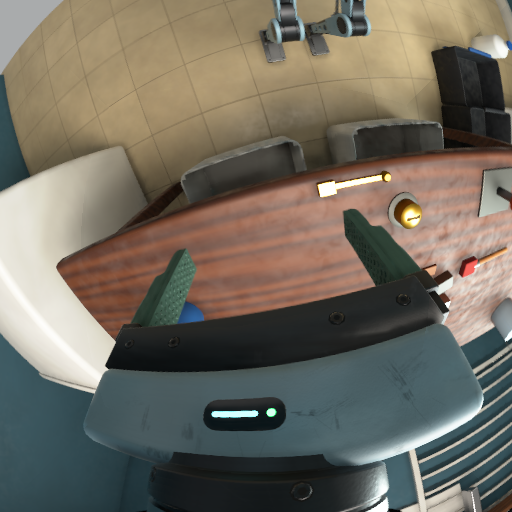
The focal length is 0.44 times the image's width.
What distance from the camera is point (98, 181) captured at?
31.58 inches

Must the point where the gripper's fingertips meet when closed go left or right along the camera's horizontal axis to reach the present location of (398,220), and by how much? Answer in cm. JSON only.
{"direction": "right", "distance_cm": 23.9}

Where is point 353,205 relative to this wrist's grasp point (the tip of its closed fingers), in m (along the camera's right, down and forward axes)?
(0.155, -0.073, 0.187)

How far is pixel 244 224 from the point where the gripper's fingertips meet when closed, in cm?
21.6

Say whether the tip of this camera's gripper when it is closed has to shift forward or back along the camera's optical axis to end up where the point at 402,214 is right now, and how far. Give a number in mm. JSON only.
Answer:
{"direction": "forward", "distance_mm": 157}

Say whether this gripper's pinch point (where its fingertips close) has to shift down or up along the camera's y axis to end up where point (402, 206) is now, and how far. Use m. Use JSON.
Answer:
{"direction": "up", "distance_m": 0.073}

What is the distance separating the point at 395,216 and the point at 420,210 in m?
0.05

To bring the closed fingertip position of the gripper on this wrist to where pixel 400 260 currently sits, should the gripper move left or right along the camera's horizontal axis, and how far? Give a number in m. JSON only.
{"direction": "right", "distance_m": 0.057}

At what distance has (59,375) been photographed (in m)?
0.67

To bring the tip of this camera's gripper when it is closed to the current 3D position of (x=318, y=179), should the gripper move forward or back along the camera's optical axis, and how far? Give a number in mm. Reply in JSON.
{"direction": "forward", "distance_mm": 167}

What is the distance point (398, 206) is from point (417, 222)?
0.146 ft

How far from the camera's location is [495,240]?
0.36 m

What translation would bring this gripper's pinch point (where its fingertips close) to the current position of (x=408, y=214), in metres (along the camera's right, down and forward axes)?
(0.245, -0.058, 0.151)

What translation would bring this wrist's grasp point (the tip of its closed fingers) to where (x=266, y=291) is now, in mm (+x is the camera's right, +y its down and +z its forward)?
(15, 81, 290)

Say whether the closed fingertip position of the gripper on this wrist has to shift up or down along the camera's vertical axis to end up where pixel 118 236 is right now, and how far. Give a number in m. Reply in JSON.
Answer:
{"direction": "up", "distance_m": 0.029}

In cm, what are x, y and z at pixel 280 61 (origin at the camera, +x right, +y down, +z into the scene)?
(11.9, -94.7, 79.3)

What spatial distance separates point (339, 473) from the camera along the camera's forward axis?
24mm

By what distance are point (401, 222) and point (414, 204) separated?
0.04 metres

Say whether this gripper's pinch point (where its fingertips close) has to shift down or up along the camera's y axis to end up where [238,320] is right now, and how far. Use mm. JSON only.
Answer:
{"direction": "down", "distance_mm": 30}

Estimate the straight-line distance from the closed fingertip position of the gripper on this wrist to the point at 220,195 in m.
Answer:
0.23
